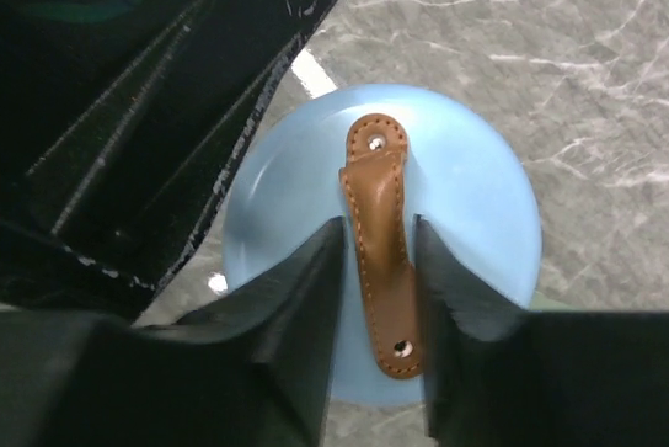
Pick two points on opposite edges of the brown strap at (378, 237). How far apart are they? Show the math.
True span ~ 8.1 cm
Edges: (370, 114), (388, 375)
Span in the image = sqrt((388 - 370)**2 + (375 - 114)**2) = 262 px
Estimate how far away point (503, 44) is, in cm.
34.5
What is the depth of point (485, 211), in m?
0.156
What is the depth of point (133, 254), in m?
0.085
